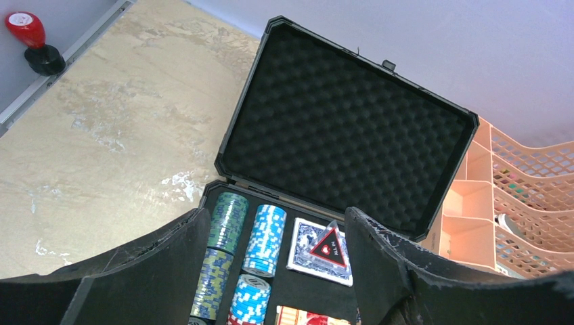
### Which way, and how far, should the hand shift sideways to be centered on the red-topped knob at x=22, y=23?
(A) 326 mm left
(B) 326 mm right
(A)

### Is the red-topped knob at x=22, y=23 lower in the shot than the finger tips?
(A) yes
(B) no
(B)

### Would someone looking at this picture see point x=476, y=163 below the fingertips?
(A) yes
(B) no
(B)

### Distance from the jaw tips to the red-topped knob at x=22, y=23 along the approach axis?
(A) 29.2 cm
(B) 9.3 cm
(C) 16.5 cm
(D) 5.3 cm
(A)

